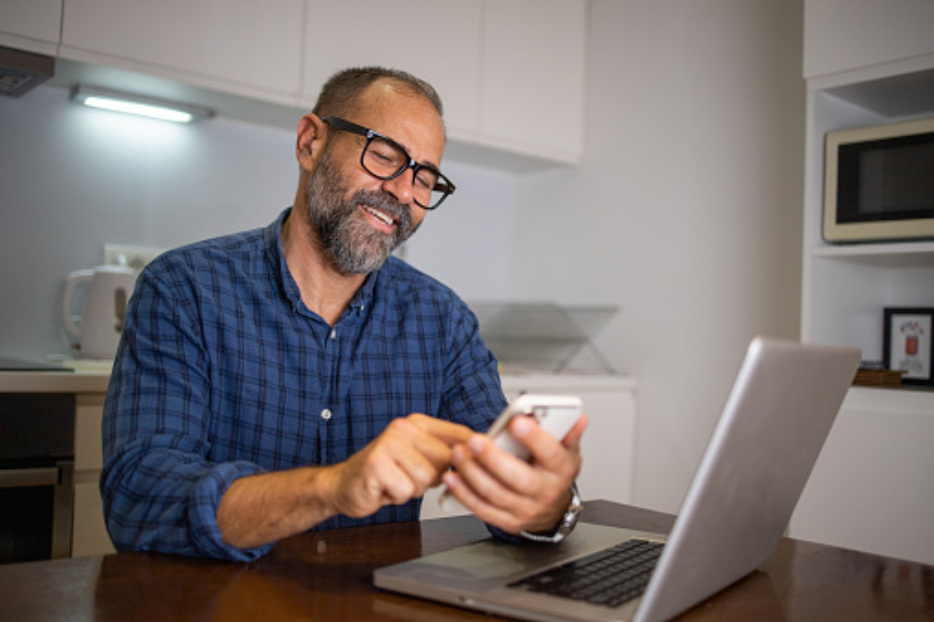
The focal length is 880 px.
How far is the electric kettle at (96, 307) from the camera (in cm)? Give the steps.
Edge pixels: (99, 265), (99, 359)
Physical span ≈ 23.9 cm
Span in pixels = 359 − 265 = 94 px
Depth = focal length × physical span ÷ span in pixels = 880 × 23.9 ÷ 94 = 223.7 cm
